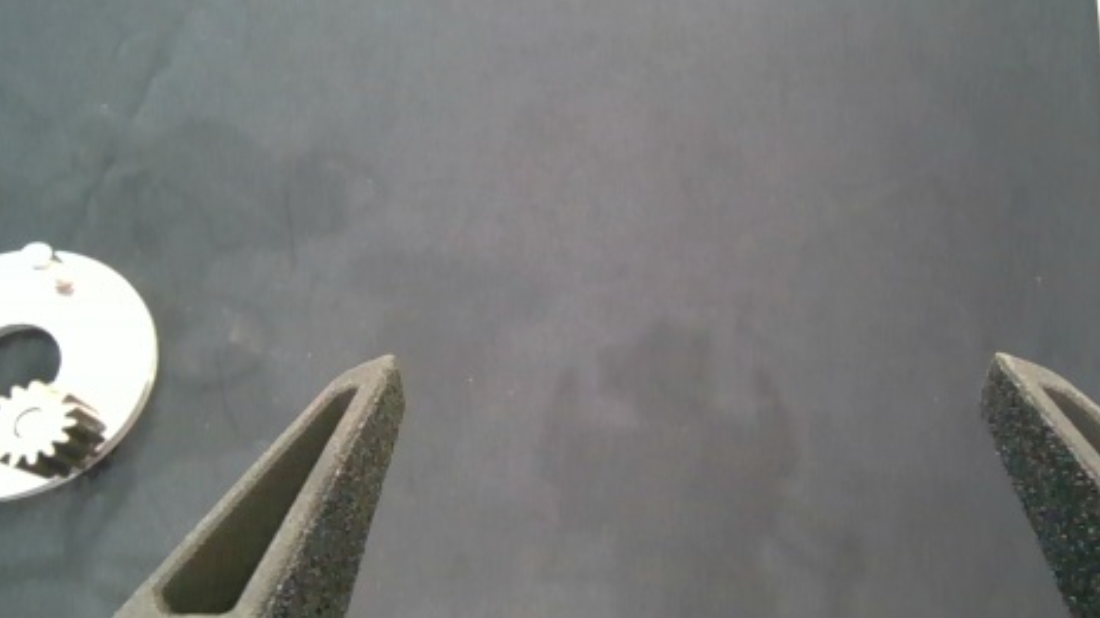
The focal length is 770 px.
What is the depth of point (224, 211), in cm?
43.5
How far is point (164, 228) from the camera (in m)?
0.429
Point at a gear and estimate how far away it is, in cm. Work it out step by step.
Pixel: (50, 429)
Endpoints: (25, 470), (63, 394)
Span in the image = sqrt((63 - 25)^2 + (470 - 394)^2) = 85 px
True span ≈ 3.9 cm
Distance = focal length * true span / span in the image = 770 * 3.9 / 85 = 35.3 cm
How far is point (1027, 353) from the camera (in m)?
0.428
